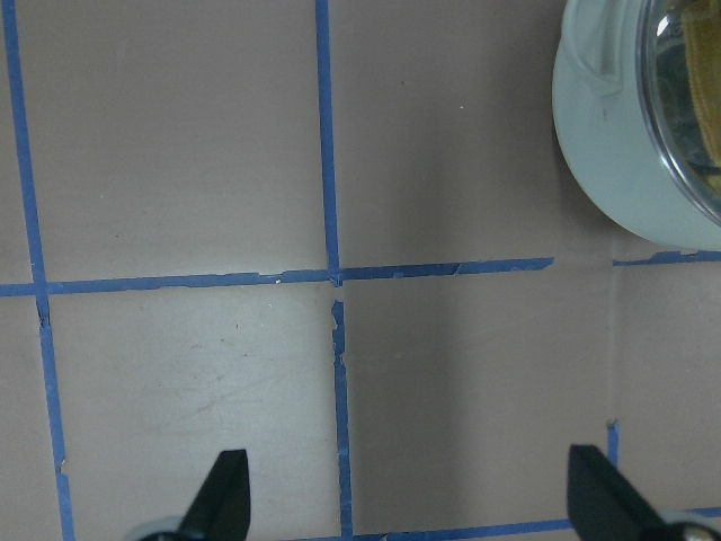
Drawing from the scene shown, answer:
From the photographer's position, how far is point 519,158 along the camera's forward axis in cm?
42.7

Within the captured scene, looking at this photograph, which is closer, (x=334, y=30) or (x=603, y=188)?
(x=603, y=188)

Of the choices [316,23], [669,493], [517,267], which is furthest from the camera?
[669,493]

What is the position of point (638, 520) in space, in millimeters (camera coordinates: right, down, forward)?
(58, 53, 110)

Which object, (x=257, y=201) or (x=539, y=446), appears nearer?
(x=257, y=201)

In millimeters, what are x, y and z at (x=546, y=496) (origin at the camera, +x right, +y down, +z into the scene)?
(162, 203, 466)

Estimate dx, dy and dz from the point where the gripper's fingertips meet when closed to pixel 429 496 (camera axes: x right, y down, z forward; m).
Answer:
(0.045, 0.142, 0.300)

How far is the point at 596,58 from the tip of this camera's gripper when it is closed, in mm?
279

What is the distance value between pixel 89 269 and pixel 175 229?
0.253 feet

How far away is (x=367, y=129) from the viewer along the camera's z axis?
418 millimetres

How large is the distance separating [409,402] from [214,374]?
167 mm

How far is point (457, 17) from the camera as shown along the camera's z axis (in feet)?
1.35

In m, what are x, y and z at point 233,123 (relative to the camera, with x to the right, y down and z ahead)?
(-0.104, -0.116, 0.412)

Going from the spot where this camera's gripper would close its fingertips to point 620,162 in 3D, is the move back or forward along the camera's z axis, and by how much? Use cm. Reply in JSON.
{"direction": "forward", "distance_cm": 18.0}

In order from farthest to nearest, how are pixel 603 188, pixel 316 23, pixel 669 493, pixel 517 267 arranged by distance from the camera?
pixel 669 493
pixel 517 267
pixel 316 23
pixel 603 188

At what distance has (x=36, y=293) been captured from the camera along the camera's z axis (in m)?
0.42

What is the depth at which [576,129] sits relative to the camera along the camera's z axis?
1.231ft

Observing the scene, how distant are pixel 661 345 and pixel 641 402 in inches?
2.12

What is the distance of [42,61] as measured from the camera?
40.0 cm

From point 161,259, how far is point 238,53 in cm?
17.4

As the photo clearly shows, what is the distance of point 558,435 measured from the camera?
0.46m

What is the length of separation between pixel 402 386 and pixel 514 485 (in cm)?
13.7

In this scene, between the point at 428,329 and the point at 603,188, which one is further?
the point at 428,329

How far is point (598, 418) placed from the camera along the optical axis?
18.06 inches

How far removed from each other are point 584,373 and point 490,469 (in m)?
0.12

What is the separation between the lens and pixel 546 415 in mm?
456

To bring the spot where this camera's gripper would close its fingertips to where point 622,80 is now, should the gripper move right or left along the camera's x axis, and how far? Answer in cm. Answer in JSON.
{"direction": "right", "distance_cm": 13.8}
